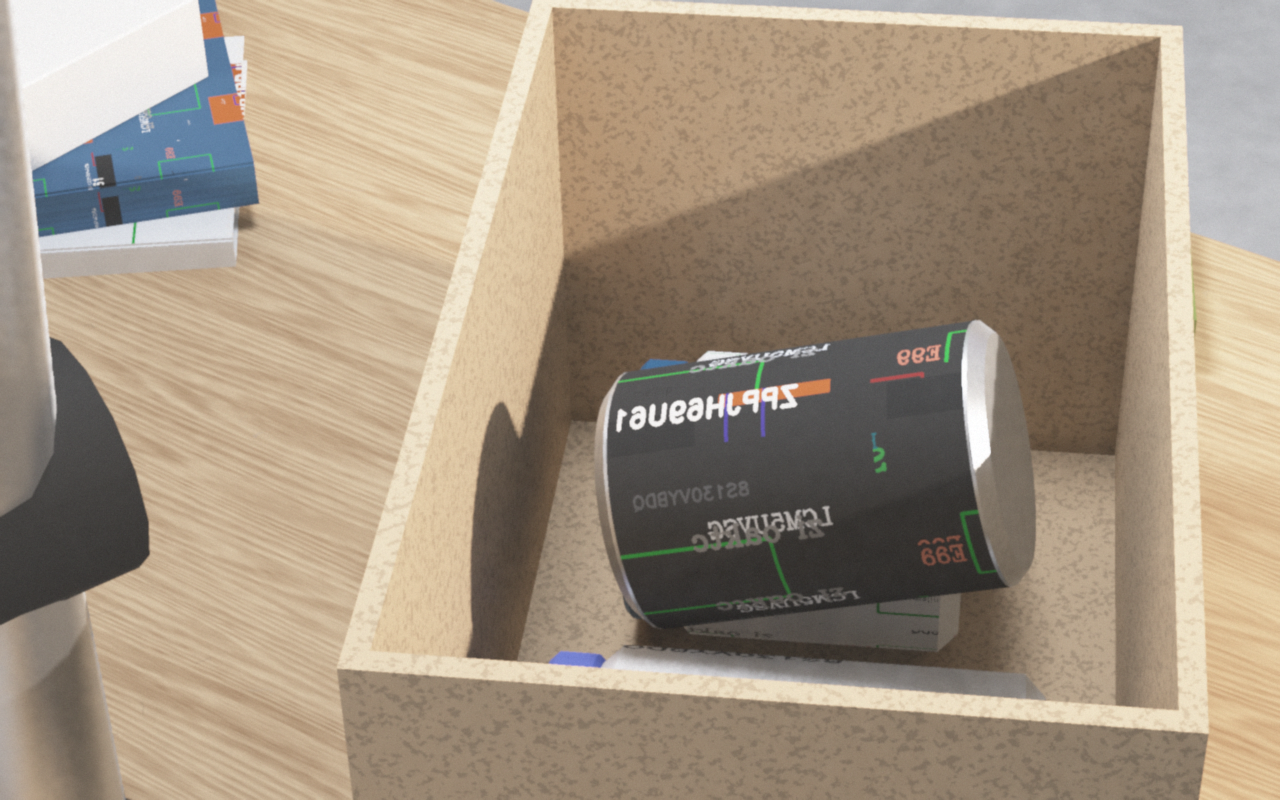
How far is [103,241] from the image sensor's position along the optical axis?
106.8 cm

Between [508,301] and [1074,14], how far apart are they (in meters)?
2.031

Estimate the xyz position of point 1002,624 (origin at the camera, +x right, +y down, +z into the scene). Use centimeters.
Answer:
(11.5, 7.2, 91.3)

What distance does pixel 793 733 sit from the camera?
26.03 inches

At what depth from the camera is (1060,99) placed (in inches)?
34.99

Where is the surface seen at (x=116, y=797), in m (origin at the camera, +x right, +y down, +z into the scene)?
(-0.139, 0.106, 0.764)

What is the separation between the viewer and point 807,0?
2820mm

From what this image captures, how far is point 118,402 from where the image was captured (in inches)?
39.93

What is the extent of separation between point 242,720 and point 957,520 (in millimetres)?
255

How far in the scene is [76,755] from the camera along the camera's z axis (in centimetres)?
73.7

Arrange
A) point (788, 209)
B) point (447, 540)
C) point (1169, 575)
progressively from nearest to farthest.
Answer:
point (1169, 575) < point (447, 540) < point (788, 209)

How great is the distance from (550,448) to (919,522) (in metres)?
0.214

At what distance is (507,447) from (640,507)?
8.7 cm

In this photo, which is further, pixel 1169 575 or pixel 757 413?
pixel 757 413

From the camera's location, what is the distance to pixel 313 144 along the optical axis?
1.137 meters

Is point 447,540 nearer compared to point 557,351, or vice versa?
point 447,540

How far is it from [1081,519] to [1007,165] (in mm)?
126

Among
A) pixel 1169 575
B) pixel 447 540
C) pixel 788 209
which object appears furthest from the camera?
pixel 788 209

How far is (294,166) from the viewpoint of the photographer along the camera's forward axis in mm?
1126

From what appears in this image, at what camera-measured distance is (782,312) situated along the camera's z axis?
0.955 metres

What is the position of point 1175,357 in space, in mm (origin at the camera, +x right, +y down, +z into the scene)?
(140, -11, 749)

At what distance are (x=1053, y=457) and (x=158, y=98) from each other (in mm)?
376

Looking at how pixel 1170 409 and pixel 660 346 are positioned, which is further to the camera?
pixel 660 346
